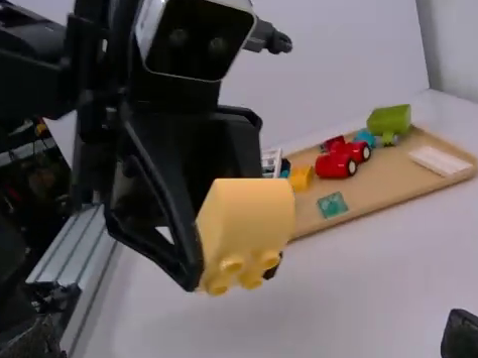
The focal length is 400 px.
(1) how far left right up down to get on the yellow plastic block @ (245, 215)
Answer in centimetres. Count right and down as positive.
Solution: [-0.2, -0.4]
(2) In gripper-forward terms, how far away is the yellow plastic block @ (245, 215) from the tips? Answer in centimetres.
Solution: 5.1
